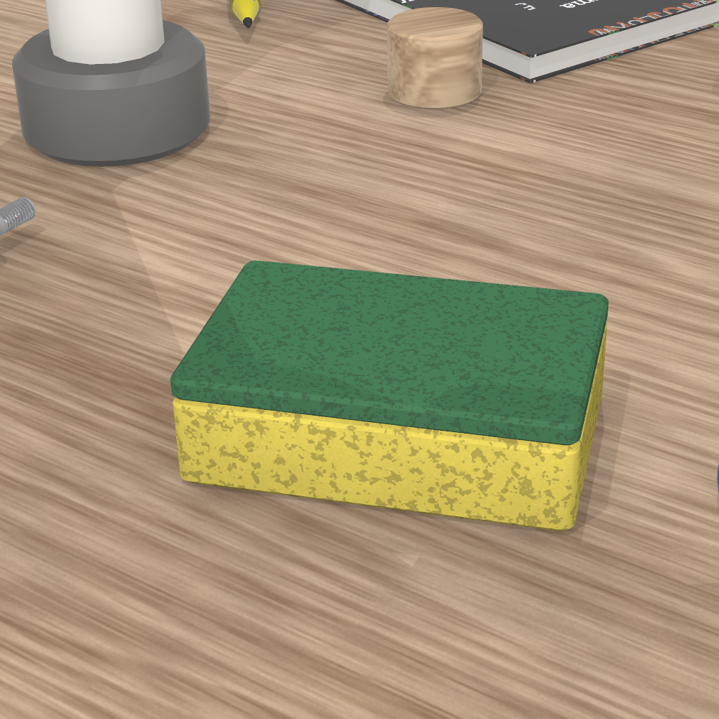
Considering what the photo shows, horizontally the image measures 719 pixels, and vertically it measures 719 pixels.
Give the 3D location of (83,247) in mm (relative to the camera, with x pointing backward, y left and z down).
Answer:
(-502, 91, -37)

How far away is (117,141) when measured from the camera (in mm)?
548

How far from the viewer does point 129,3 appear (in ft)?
1.775

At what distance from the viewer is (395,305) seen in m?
0.400

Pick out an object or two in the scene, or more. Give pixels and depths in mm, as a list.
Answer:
- sponge (395,392): 364 mm

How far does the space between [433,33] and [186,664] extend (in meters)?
0.324

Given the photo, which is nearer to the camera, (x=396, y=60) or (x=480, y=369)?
(x=480, y=369)

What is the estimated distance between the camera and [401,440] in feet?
1.191

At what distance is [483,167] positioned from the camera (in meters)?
0.549

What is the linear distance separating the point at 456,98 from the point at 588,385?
25.4 cm

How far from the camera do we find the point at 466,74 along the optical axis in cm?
59.2

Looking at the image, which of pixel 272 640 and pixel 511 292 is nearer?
pixel 272 640

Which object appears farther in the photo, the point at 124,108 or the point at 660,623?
the point at 124,108

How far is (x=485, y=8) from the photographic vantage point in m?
0.661

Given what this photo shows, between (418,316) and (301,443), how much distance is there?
49mm

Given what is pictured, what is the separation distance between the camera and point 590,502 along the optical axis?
0.377 metres

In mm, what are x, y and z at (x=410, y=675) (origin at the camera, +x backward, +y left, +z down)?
(-327, -11, 67)

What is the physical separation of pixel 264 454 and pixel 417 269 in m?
0.127
